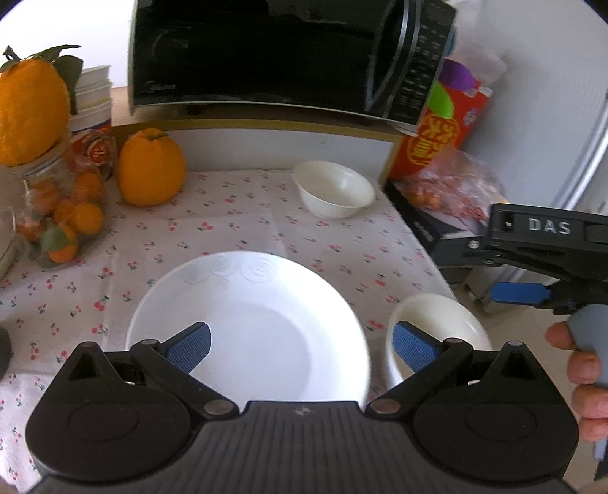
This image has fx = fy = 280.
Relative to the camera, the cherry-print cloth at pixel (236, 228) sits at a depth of 33.5 cm.
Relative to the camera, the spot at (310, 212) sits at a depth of 39.0 cm.
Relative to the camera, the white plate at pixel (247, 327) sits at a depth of 22.8 cm.
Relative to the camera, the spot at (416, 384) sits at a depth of 6.7 cm.
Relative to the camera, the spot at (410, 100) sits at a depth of 38.7 cm.
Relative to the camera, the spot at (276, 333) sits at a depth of 22.9 cm.
